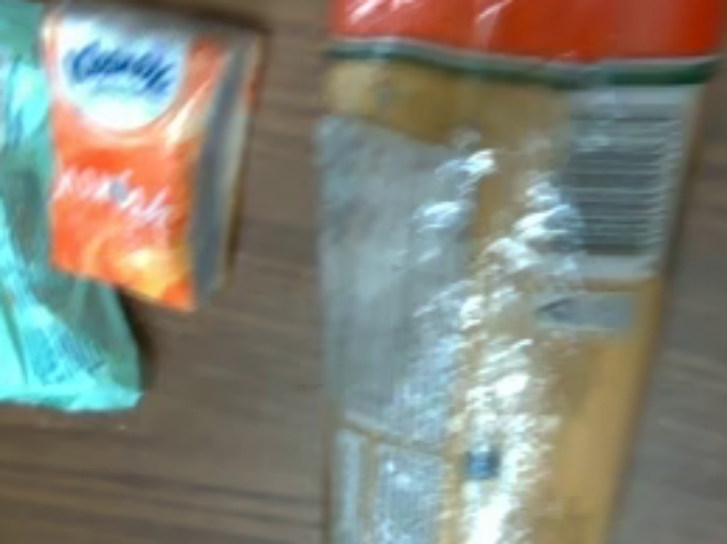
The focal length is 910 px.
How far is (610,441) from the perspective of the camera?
0.771 feet

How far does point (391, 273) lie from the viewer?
0.22 metres

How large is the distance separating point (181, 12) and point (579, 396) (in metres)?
0.14

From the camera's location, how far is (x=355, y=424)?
242mm

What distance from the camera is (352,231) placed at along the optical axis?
0.22 m

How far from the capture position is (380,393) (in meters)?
0.23

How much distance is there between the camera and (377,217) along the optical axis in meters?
0.22

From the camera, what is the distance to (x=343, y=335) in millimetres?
237

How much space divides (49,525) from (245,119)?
194mm

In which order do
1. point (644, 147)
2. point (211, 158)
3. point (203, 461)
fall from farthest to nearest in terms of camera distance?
point (203, 461) > point (211, 158) > point (644, 147)

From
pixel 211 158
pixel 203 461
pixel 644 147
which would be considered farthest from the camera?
pixel 203 461

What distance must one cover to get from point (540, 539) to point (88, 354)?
140 mm

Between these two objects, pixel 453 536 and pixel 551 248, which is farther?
pixel 453 536

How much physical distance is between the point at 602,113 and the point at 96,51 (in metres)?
0.12

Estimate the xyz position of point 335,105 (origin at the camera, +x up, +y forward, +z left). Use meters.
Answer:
(0.038, 0.214, 0.007)

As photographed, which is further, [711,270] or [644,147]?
[711,270]

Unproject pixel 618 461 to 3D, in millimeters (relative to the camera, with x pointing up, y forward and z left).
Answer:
(-51, 244, -67)

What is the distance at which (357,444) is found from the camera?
0.24 metres

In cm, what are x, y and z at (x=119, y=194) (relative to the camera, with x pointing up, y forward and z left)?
(2.0, 23.0, 6.2)

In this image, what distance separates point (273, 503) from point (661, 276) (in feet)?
0.50

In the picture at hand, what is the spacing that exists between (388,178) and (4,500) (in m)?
0.23

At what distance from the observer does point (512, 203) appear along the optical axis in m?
0.20

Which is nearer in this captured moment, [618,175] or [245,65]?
[618,175]
